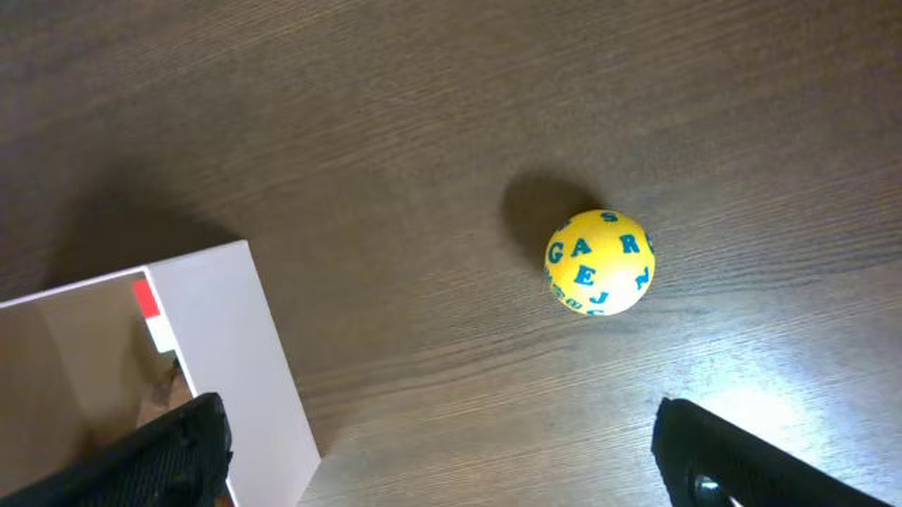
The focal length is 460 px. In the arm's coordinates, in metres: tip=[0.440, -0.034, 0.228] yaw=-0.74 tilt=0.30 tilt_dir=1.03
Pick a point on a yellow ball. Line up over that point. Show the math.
Yellow ball: pixel (599, 252)
Going straight down, the gripper lands at: (469, 256)
Error right in the image ~ 0.076 m
Error up in the image ~ 0.012 m
Image right, in the arm's axes = (cos(yaw), sin(yaw)) = (cos(-0.74), sin(-0.74)) = (0.738, -0.674)
Image up, in the arm's axes = (-sin(yaw), cos(yaw)) = (0.674, 0.738)
Move = error right * image right + error up * image up = 0.076 * (0.738, -0.674) + 0.012 * (0.674, 0.738) = (0.064, -0.042) m
Goal = tip + move = (0.440, -0.034) + (0.064, -0.042) = (0.504, -0.076) m
Length of the move = sqrt(0.064**2 + (-0.042)**2) = 0.077 m
Lined up before moving (within 0.02 m)? 0.077 >= 0.02, so no
